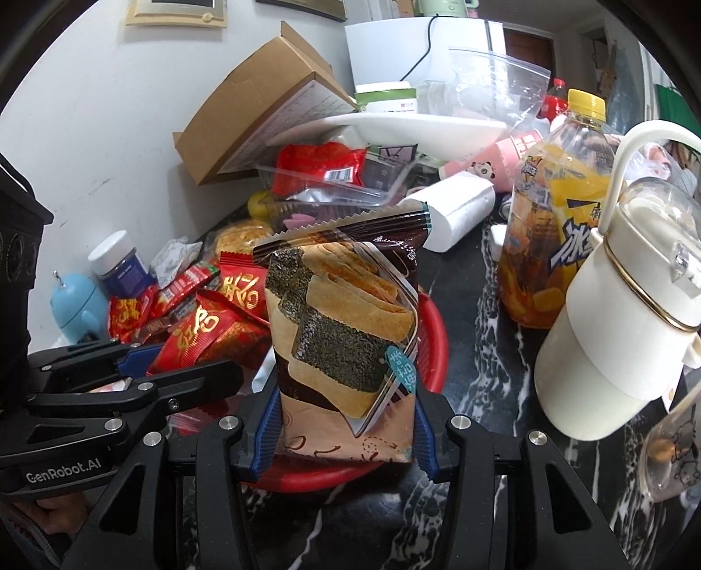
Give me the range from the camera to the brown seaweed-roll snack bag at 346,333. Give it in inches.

3.5 inches.

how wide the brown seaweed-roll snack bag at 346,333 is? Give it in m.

0.051 meters.

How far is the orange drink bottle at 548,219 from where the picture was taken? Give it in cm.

13.3 centimeters.

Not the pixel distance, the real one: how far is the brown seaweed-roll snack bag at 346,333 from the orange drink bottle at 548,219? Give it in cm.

15.2 centimeters.

